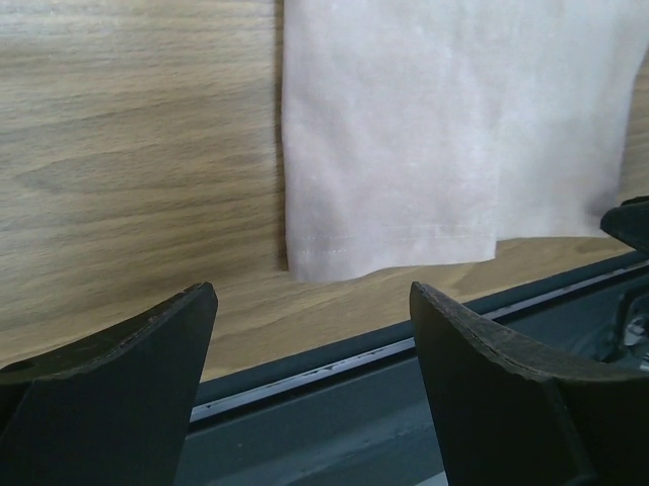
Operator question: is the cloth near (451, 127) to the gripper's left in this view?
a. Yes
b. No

b. No

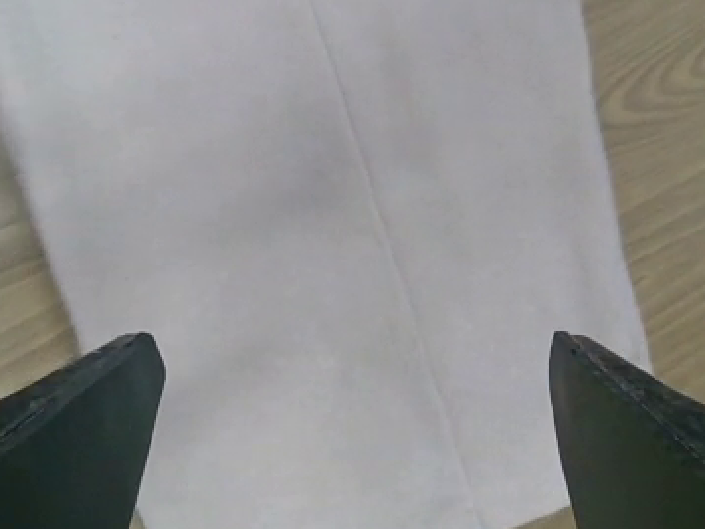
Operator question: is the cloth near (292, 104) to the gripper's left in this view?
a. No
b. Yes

b. Yes

